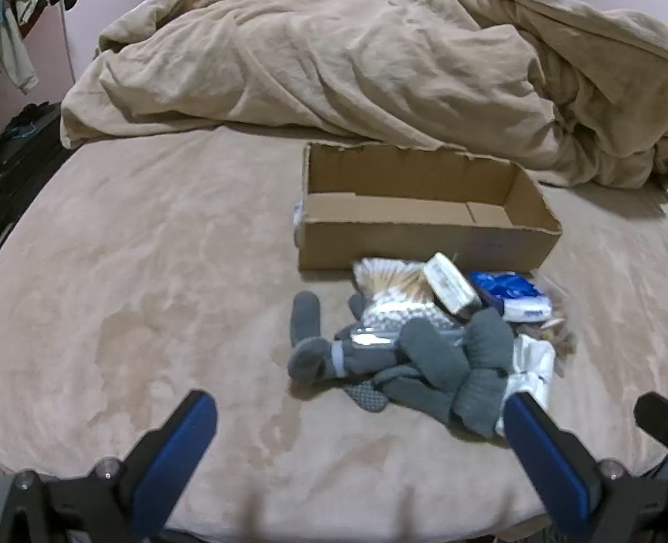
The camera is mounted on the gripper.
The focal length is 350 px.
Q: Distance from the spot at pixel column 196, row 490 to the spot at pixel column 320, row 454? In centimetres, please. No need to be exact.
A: 10
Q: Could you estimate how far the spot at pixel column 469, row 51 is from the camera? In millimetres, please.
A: 390
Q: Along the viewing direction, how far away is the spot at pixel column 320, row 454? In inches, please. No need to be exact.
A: 9
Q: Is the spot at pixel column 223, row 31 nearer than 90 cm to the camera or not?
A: Yes.
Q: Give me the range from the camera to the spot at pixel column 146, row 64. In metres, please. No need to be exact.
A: 0.44
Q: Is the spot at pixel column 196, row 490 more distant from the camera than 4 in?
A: Yes.
